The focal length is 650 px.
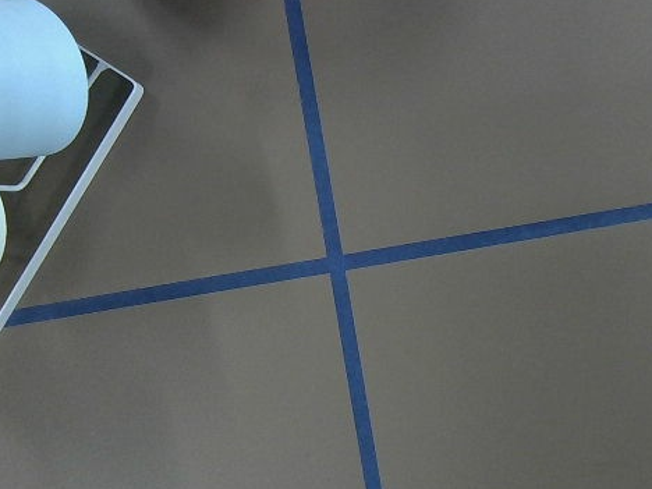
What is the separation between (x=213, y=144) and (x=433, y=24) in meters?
0.15

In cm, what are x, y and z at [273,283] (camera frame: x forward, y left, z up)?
(40.8, 3.3, -2.4)

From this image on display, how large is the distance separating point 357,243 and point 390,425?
118mm

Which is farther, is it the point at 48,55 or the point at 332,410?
the point at 332,410

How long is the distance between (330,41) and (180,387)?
236 mm

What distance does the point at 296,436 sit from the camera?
16.23 inches

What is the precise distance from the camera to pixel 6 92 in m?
0.28

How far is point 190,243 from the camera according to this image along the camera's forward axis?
408mm

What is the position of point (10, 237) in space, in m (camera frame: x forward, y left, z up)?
(0.409, 0.194, 0.004)

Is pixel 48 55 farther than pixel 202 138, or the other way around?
pixel 202 138

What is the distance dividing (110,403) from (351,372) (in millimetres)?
153

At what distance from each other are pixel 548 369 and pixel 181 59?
0.984ft

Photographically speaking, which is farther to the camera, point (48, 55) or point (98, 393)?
point (98, 393)

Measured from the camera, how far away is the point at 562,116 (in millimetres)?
396

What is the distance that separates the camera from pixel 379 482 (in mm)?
412

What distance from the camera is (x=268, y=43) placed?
401mm

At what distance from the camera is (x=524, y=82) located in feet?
1.30

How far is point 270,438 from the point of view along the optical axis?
41.3 cm

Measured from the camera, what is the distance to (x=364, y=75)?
0.40 meters

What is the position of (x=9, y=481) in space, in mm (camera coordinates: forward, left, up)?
(420, 200, -150)

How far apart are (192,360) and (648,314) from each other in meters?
0.29
